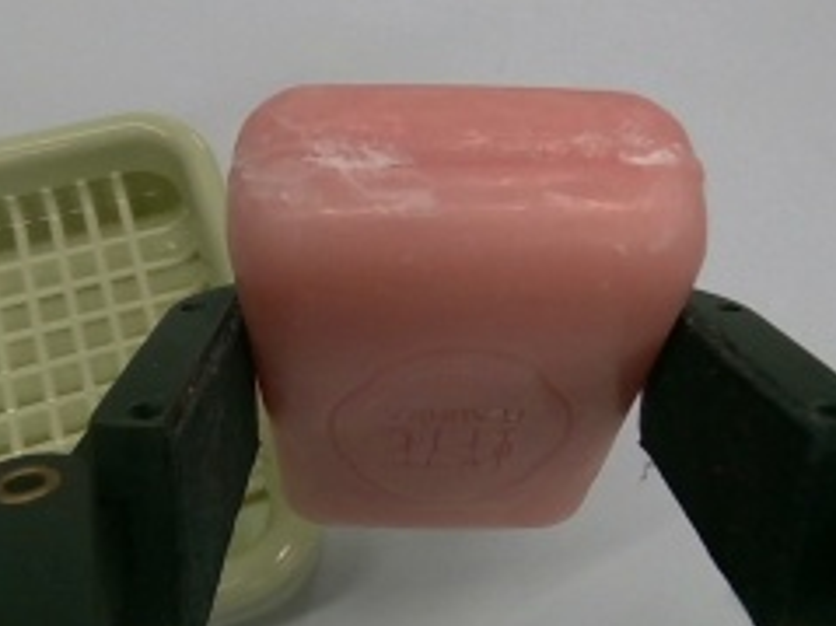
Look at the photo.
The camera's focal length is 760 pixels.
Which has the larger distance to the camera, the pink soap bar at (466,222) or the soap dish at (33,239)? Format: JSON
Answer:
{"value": "soap dish"}
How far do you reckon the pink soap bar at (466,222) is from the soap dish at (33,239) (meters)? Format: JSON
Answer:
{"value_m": 0.148}
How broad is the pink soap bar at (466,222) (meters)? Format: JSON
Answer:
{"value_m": 0.047}
